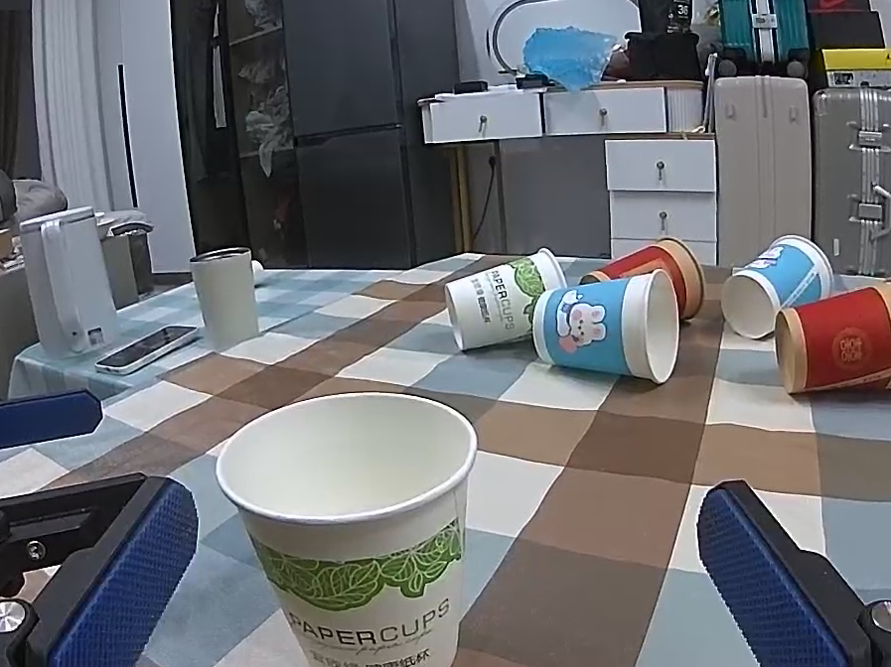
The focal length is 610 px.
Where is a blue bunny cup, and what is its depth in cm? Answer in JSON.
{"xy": [620, 329], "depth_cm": 36.8}
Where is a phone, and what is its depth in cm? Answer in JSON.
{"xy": [151, 346], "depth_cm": 83.0}
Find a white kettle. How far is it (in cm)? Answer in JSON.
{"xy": [69, 284], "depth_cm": 80.3}
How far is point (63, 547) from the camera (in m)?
0.117
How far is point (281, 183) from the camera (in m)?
2.566
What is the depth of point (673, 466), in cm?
28.7
